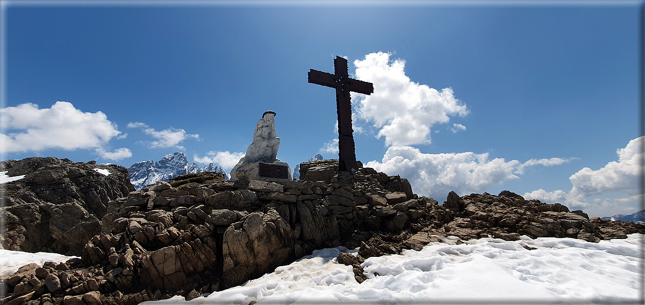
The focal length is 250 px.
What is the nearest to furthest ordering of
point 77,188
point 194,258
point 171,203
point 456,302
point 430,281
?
1. point 456,302
2. point 430,281
3. point 194,258
4. point 171,203
5. point 77,188

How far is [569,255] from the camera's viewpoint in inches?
288

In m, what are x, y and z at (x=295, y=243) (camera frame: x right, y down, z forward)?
(-0.95, 3.20, 8.85)

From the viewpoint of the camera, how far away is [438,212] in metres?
11.2

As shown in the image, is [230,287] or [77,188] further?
[77,188]

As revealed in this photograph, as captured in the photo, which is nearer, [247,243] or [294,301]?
[294,301]

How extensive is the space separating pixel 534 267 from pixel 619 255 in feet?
10.5

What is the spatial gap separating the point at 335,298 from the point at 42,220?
102 feet

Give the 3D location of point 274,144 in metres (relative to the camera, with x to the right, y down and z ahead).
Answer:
(-4.45, -0.74, 23.64)

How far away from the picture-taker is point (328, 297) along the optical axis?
5797mm

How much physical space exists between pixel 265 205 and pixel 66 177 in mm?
33417

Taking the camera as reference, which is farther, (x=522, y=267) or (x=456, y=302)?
(x=522, y=267)

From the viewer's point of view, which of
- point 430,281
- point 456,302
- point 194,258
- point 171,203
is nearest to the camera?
point 456,302

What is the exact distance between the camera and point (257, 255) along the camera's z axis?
7.83 metres

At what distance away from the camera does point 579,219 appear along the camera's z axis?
31.3 ft

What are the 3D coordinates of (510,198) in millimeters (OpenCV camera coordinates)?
(9290, 2272, 12539)

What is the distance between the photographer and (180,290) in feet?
22.6

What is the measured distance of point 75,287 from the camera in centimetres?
629

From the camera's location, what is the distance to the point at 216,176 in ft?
44.9

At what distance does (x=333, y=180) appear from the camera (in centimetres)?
1305

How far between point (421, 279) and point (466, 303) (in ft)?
4.15

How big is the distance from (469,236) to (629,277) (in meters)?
3.74

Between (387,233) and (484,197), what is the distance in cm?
643
